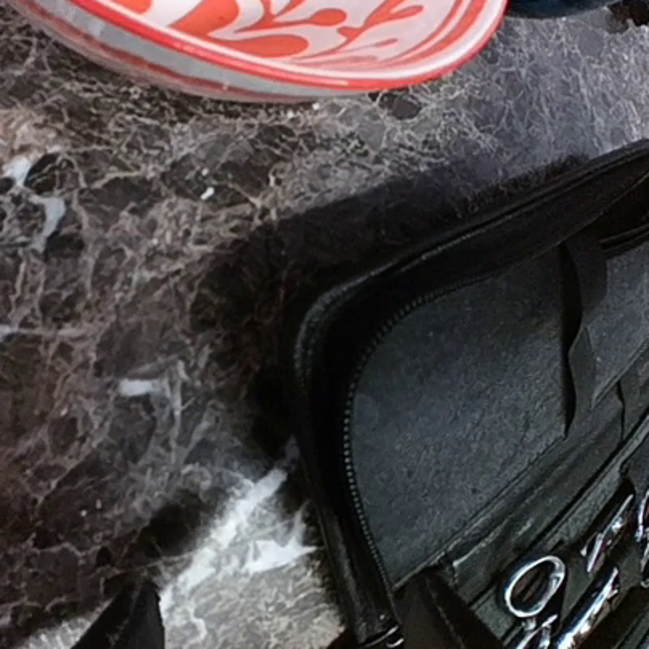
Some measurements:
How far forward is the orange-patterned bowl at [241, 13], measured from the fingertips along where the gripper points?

6.4cm

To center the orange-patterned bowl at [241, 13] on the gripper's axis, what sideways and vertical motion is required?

left 1.0cm, up 10.3cm

